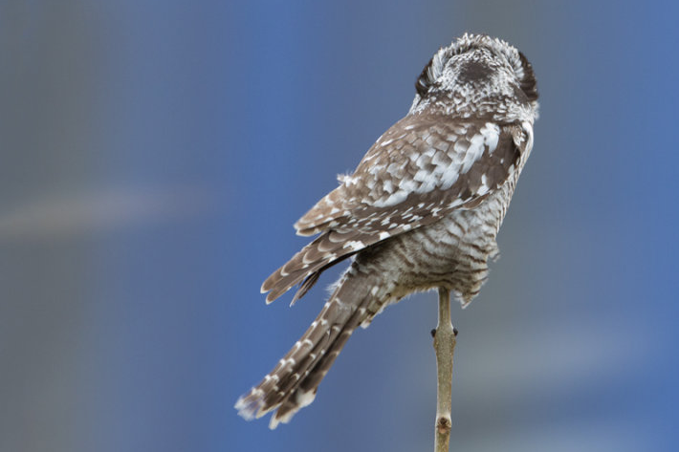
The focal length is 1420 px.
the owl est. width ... 13.2 centimeters
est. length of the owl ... 36.3 centimeters
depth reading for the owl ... 111.0 centimeters
